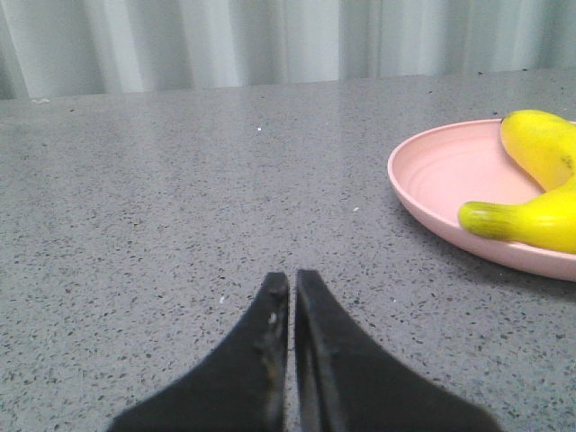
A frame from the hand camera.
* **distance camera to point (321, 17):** 25 inches
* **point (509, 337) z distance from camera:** 8 inches
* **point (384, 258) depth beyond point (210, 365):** 7 inches
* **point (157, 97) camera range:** 25 inches
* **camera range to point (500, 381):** 7 inches
